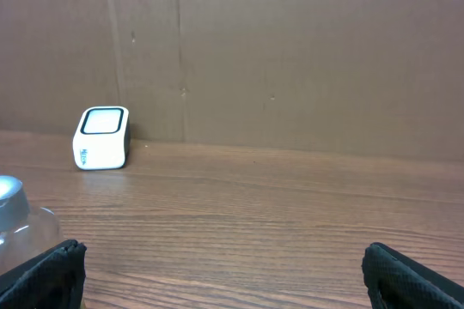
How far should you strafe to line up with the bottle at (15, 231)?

For the bottle at (15, 231): 13.9 centimeters left.

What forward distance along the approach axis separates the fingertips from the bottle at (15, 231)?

Approximately 6.9 centimeters.

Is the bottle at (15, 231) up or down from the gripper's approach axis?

Shift down.

